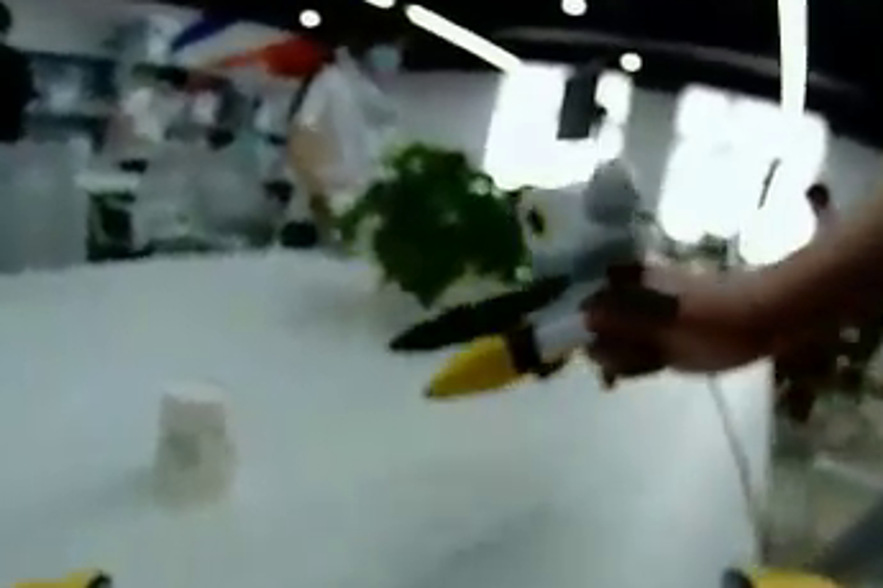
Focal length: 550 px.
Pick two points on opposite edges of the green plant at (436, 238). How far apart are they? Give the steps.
Actual span ≈ 22.6 cm
Opposite edges: (399, 285), (486, 177)
Span in the image = √((486 - 399)² + (285 - 177)²) = 139 px
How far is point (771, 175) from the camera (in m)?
2.456
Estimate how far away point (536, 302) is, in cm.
38.7
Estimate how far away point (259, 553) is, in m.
0.354
